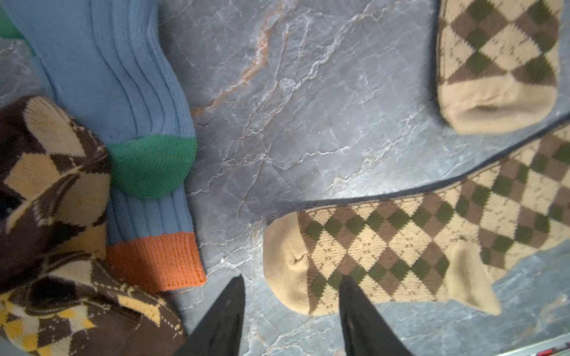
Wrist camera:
The way the sock at (x=497, y=40) must go, vertically in the frame, to land at the plain tan toe fabric at (x=286, y=254) is down.
As seen in the photo, from the gripper the sock at (x=497, y=40) is off to the right.
If the plain tan toe fabric at (x=286, y=254) were picked up and set down at the sock at (x=497, y=40), it would have traveled across the image to the right.
